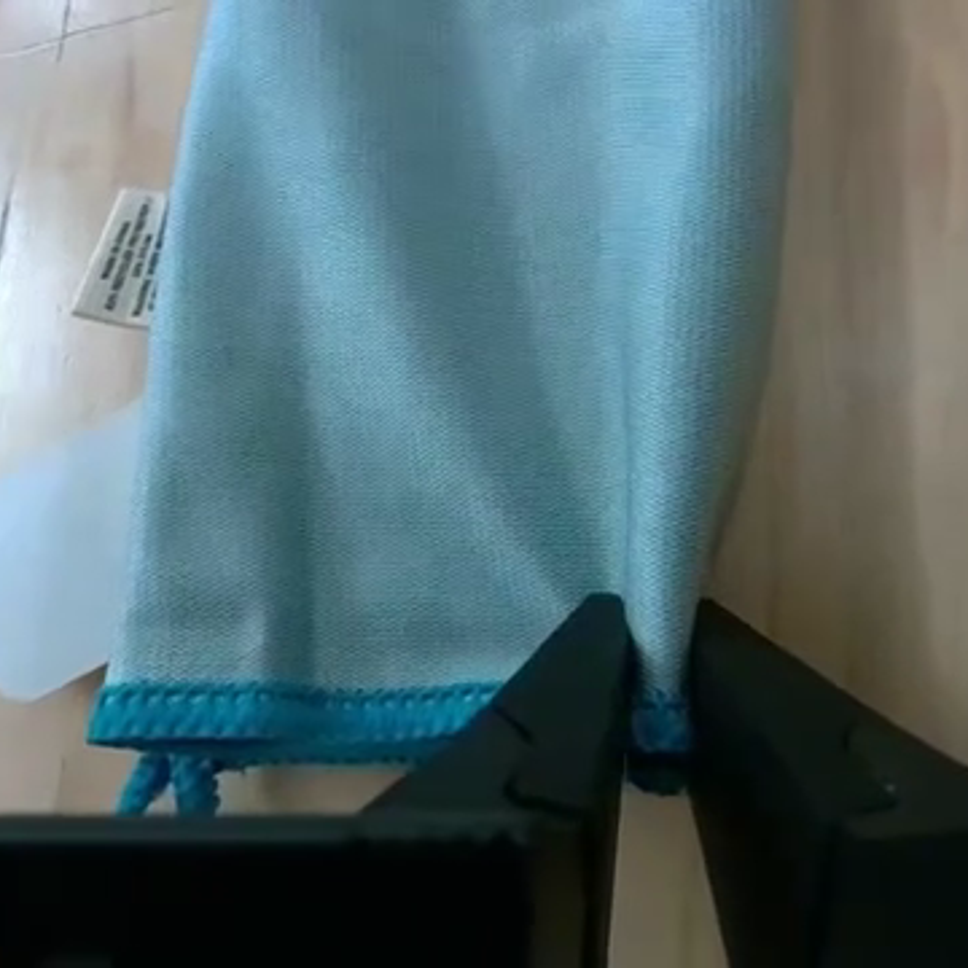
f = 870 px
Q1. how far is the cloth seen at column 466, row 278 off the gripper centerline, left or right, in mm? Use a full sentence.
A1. The left-right offset of the cloth seen at column 466, row 278 with respect to the end effector is 25 millimeters left.

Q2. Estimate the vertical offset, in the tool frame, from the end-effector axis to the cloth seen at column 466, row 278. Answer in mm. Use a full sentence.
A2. In the gripper's own frame, the vertical correction needed to align with the cloth seen at column 466, row 278 is 43 millimeters up.

